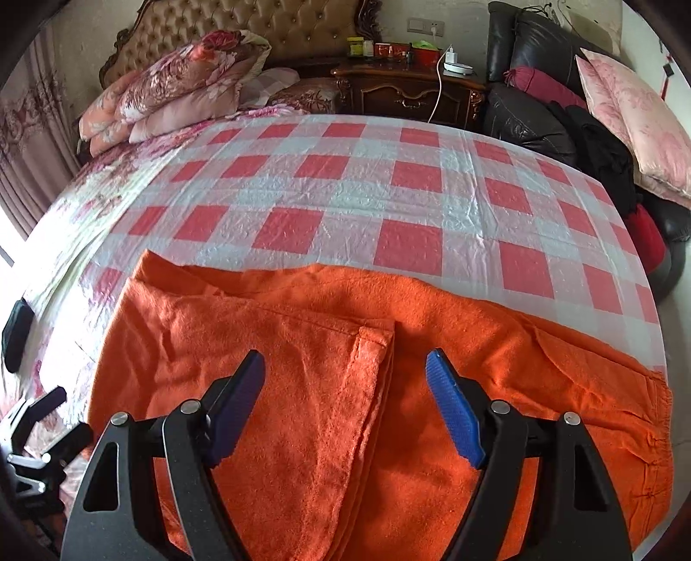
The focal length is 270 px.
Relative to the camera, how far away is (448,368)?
0.092 metres

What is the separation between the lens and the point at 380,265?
0.218 metres

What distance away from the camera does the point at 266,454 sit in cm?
13.2

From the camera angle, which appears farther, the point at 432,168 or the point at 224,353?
the point at 432,168

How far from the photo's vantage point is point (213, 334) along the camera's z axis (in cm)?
16.7

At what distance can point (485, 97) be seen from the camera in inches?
28.24

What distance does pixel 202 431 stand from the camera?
62 millimetres

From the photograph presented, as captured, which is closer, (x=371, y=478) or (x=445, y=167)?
(x=371, y=478)

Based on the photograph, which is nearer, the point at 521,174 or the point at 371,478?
the point at 371,478

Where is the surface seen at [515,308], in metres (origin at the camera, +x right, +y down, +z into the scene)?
(0.138, 0.019, 0.185)

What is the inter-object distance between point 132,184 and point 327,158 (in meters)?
0.755

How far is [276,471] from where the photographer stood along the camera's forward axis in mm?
126

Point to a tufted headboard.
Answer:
(258, 26)

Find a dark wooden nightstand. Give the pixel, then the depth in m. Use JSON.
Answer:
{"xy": [406, 86], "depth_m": 0.762}

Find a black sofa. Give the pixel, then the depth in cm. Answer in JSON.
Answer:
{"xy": [531, 108], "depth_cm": 50.9}

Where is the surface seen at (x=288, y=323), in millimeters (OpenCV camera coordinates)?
(-38, 24, 168)

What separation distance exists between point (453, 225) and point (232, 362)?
222 mm

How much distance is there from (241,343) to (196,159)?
371 millimetres

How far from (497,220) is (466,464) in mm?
228

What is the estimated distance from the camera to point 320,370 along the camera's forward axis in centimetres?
15.6

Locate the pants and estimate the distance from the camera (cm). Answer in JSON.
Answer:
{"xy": [496, 345], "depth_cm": 14.5}
